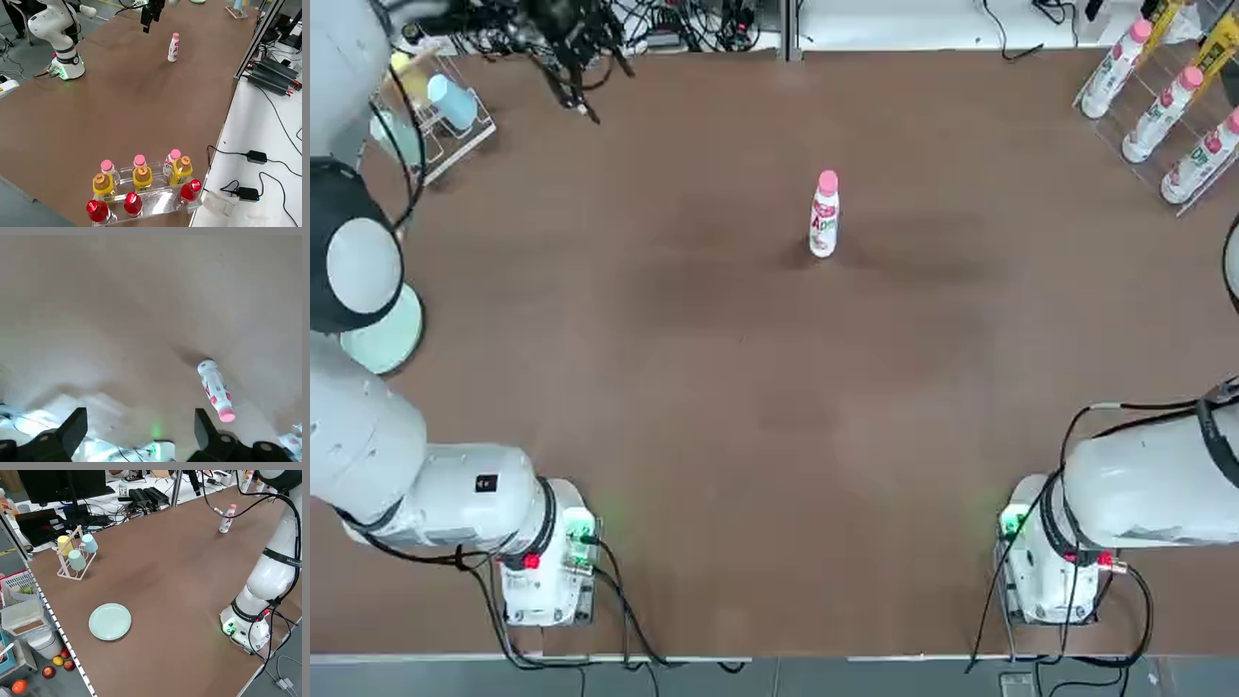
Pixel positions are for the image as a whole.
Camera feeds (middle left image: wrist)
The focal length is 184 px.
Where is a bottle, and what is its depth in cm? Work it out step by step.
Pixel: (215, 390)
Edges: (203, 360), (231, 421)
Span in pixels = sqrt((231 - 203)**2 + (421 - 360)**2) = 67 px
Physical span ~ 20.3 cm
Distance from the camera = focal length * physical span / span in pixels = 184 * 20.3 / 67 = 55.7 cm
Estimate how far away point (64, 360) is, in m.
0.58
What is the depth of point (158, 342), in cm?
55.8
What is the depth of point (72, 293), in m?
0.44
